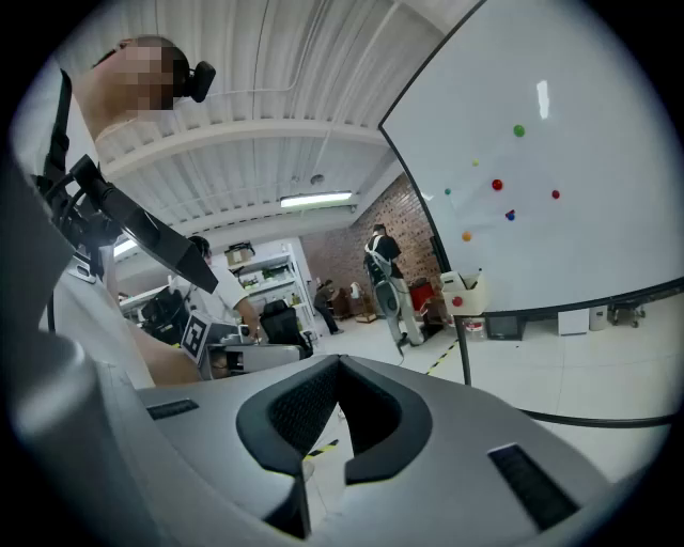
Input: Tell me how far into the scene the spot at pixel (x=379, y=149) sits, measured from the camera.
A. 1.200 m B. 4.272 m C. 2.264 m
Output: C. 2.264 m
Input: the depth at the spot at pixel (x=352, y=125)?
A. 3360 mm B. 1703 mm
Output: B. 1703 mm
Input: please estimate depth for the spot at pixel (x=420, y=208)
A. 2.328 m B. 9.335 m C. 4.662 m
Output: A. 2.328 m
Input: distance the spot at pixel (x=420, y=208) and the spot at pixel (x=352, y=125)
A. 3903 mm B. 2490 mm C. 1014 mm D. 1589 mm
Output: D. 1589 mm
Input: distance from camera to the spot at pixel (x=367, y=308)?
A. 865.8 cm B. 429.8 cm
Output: B. 429.8 cm
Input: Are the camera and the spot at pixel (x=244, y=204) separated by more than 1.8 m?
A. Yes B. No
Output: A. Yes
